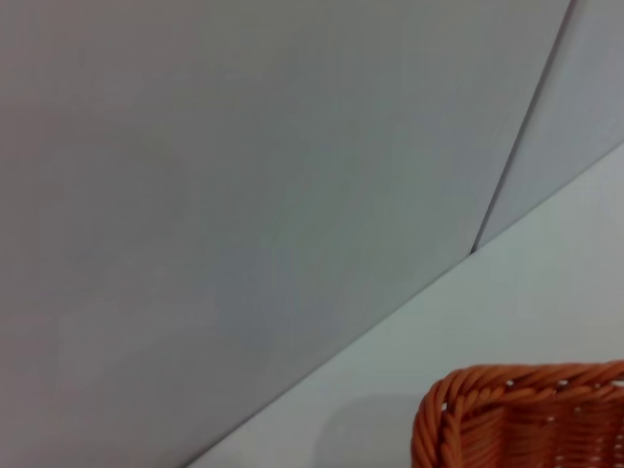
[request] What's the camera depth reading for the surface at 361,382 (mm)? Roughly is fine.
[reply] 367 mm
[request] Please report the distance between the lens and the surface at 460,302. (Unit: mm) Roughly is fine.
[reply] 403 mm
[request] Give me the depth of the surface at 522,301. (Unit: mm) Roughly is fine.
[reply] 407 mm
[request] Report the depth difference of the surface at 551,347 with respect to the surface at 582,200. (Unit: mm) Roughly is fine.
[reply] -88 mm
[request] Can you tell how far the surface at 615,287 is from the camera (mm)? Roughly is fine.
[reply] 427 mm
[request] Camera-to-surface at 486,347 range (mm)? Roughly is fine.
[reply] 382 mm
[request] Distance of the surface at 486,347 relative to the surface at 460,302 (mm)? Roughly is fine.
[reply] 34 mm
